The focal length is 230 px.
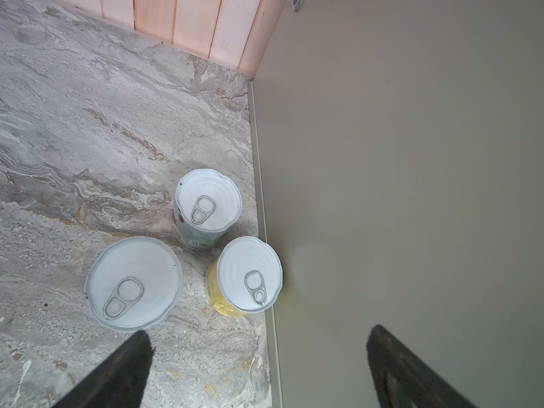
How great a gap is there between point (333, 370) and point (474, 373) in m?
0.11

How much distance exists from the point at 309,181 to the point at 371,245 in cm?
9.7

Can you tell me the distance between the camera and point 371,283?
0.16m

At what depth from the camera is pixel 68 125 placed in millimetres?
275

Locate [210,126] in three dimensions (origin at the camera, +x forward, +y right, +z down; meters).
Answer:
(0.377, -0.103, -0.118)

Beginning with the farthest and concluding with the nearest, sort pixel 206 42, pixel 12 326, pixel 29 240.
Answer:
pixel 206 42
pixel 29 240
pixel 12 326

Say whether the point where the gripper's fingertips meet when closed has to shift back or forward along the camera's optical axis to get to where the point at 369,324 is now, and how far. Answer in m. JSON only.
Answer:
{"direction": "forward", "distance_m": 0.070}

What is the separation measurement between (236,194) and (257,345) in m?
0.17

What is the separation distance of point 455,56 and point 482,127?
4.3cm

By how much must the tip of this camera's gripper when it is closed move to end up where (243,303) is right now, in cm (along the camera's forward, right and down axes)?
(13.3, -2.3, 4.0)

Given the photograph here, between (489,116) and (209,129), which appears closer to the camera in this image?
(489,116)

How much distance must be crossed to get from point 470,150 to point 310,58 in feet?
0.67

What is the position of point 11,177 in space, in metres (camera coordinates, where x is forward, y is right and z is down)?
(0.227, -0.278, -0.027)

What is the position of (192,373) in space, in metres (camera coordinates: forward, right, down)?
(0.230, -0.083, 0.166)

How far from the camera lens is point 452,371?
116 mm

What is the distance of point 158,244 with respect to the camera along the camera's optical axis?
0.21 meters

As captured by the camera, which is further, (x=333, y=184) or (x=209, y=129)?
(x=209, y=129)

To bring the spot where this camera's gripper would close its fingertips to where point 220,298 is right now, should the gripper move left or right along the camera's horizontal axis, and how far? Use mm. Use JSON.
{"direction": "left", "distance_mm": 46}

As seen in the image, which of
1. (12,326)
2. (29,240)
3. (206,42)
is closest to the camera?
(12,326)

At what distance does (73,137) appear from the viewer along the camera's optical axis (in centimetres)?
27.2

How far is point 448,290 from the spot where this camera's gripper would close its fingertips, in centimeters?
10.2

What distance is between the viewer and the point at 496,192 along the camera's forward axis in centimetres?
11.0

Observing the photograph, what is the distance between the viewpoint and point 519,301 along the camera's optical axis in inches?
3.91

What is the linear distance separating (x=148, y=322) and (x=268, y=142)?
0.26m

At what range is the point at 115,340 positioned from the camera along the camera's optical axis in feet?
0.70

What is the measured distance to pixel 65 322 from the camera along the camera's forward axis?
0.20m
